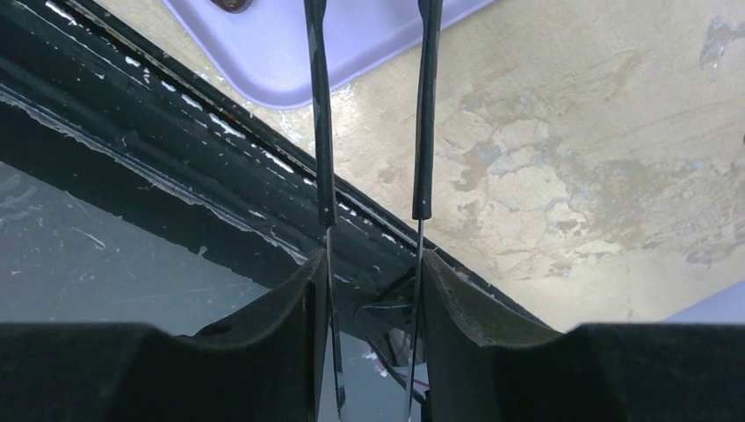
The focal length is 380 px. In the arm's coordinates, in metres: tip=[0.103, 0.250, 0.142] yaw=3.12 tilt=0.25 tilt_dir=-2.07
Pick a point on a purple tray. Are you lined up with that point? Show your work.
Purple tray: pixel (252, 41)
Where the gripper would land: (353, 113)
Offset right in the picture ~ -0.055 m
Offset up in the picture ~ 0.049 m
Picture right, in the arm's axes = (cos(yaw), sin(yaw)) = (cos(3.12), sin(3.12)) = (-1.000, 0.022)
Picture up, in the arm's axes = (-sin(yaw), cos(yaw)) = (-0.022, -1.000)
Move = offset right * picture right + offset up * picture up = -0.055 * (-1.000, 0.022) + 0.049 * (-0.022, -1.000) = (0.054, -0.050) m
Goal = tip + move = (0.103, 0.250) + (0.054, -0.050) = (0.157, 0.200) m
Distance to move = sqrt(0.054**2 + (-0.050)**2) = 0.074 m
Lined up (within 0.02 m)? 0.074 >= 0.02, so no
